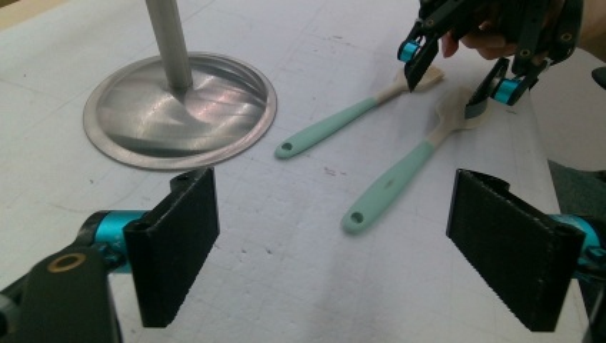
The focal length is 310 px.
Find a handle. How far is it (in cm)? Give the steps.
Location: (383, 190)
Opposite edges: (379, 177), (396, 195)
Size in pixels = sqrt((396 - 379)**2 + (195 - 177)**2) = 25 px
Actual size ~ 1.7 cm
Distance from the camera = focal length * actual size / size in pixels = 310 * 1.7 / 25 = 21.1 cm
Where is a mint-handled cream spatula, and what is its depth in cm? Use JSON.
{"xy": [308, 137], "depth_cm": 23.5}
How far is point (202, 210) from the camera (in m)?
0.091
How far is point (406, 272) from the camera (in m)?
0.179
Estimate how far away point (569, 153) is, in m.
1.249
